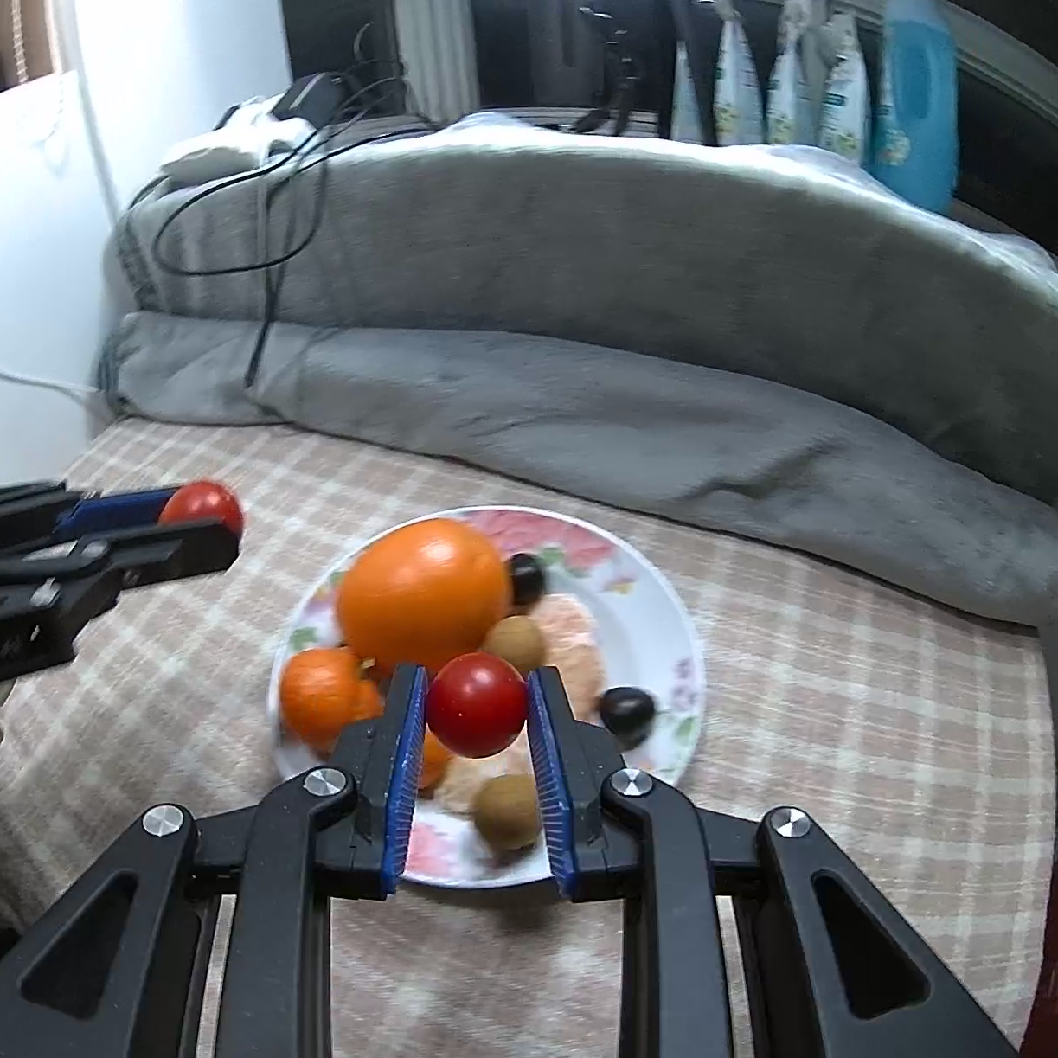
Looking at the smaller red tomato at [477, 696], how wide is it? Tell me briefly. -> About 0.9 inches across.
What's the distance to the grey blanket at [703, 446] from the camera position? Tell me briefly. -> Roughly 10.8 inches.
